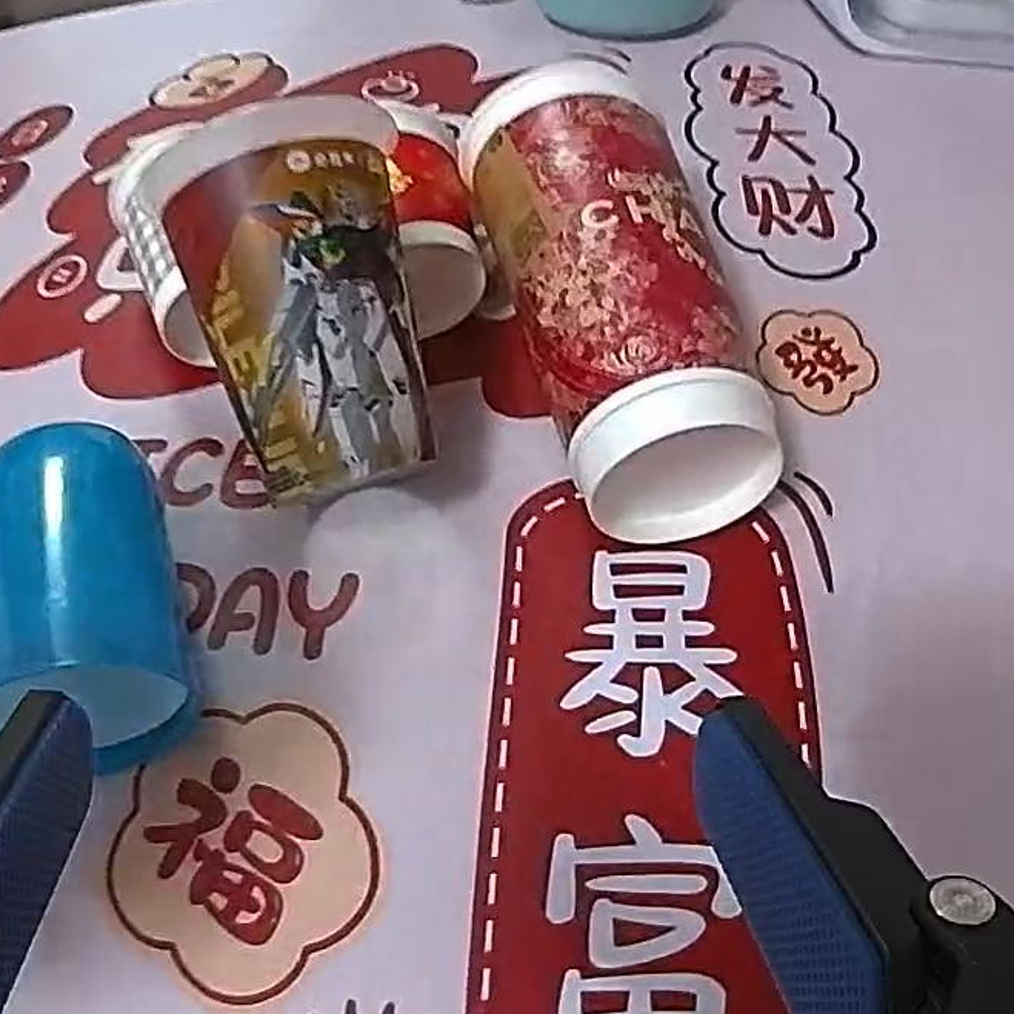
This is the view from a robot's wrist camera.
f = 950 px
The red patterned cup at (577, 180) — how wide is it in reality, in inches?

Somewhere near 2.6 inches.

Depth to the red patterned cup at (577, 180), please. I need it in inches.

It's roughly 12.0 inches from the lens.

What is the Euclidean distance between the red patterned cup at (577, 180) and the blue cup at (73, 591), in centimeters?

The distance is about 20.7 centimeters.

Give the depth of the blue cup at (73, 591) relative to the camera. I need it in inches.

10.0 inches.

